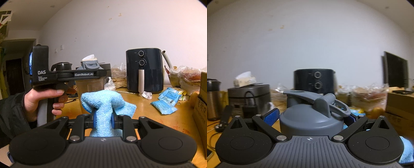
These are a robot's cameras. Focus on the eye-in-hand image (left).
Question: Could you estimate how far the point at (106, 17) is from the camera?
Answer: about 1030 millimetres

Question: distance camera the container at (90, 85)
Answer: about 255 millimetres

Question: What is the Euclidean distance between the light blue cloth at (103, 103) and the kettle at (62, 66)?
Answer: about 861 millimetres

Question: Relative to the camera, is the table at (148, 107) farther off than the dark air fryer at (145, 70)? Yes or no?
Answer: no

